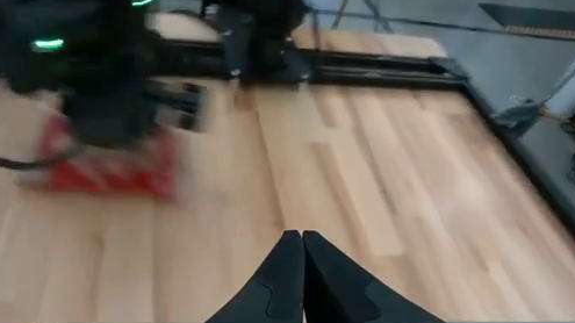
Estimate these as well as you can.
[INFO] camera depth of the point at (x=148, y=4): 28.8 cm.
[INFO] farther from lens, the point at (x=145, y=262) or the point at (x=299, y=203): The point at (x=299, y=203).
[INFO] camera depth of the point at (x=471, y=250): 46.3 cm.
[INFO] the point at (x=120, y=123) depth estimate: 31.2 cm.
